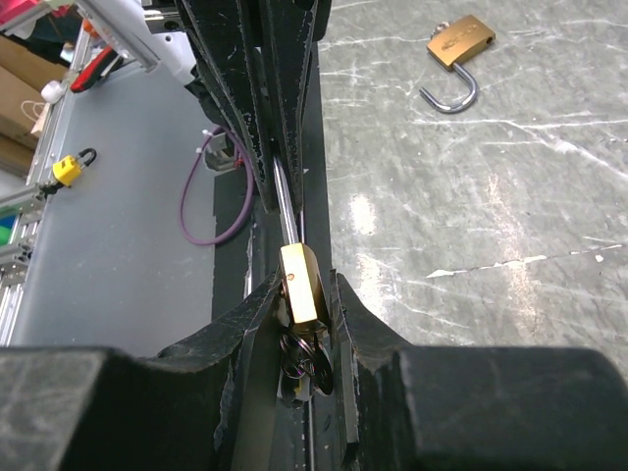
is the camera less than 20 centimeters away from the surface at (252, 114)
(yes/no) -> yes
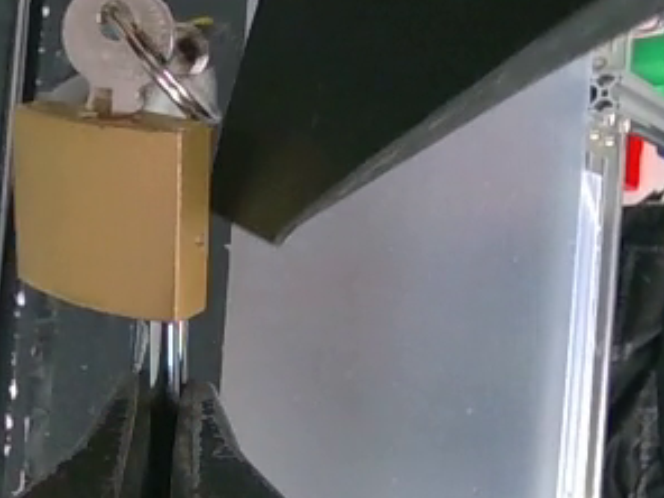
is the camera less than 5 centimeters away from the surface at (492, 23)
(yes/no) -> no
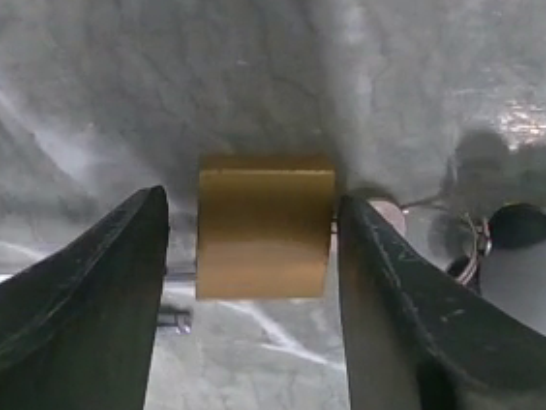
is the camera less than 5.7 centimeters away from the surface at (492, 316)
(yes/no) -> no
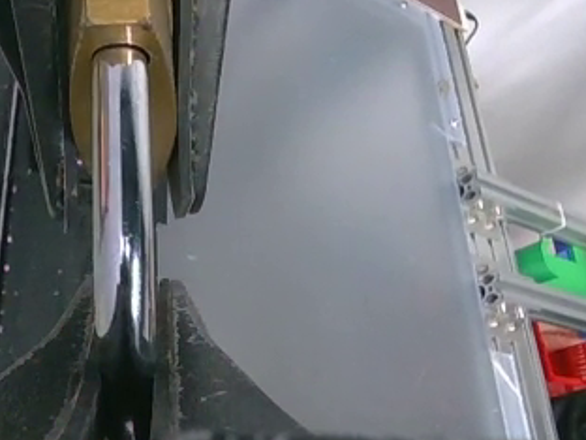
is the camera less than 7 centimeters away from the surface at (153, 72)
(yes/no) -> no
